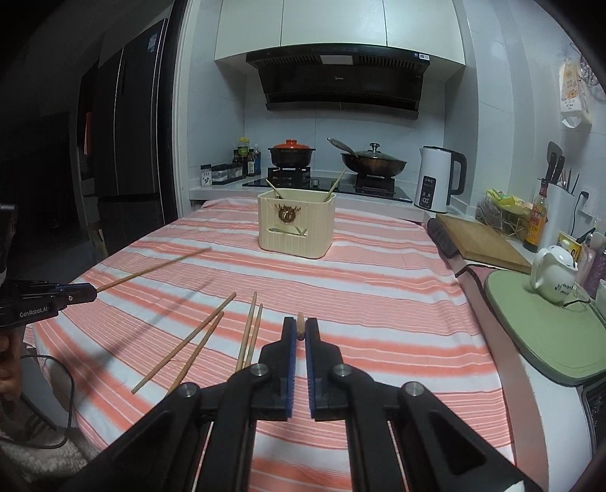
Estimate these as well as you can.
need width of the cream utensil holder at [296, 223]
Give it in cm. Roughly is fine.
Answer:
17 cm
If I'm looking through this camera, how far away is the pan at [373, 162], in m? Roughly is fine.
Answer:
0.90 m
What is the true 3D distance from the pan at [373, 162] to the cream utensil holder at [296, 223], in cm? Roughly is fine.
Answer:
62 cm
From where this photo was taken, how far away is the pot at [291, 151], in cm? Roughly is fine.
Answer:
103 cm
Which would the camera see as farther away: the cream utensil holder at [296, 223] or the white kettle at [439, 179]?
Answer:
the white kettle
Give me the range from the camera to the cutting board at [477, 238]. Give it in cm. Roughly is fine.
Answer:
46 cm
